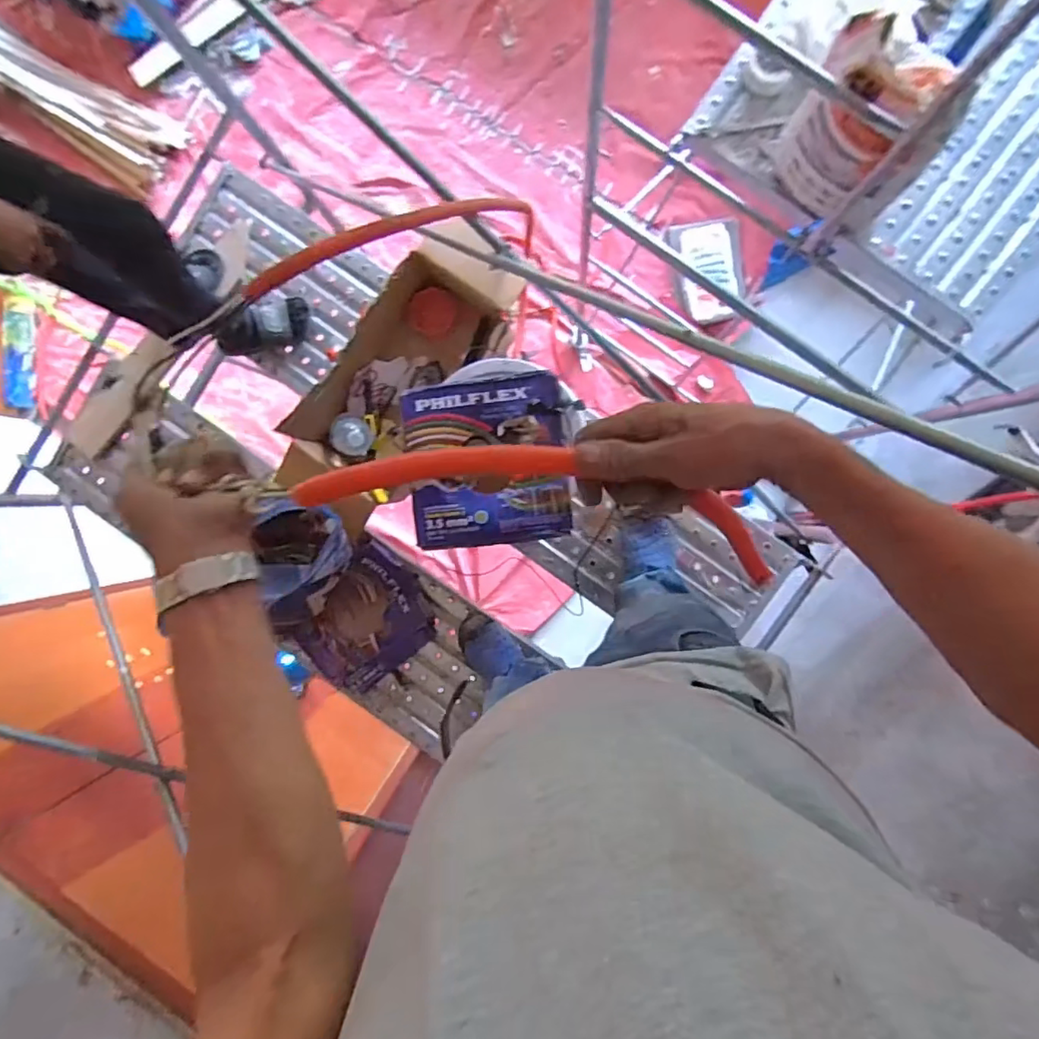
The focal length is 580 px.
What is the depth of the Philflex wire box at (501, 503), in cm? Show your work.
Edges: (485, 376), (485, 546)
True size ≈ 30.7 cm
Apparent size = 546 − 376 = 170 px
Distance from the camera = focal length × true size ÷ apparent size = 580 × 30.7 ÷ 170 = 104.7 cm
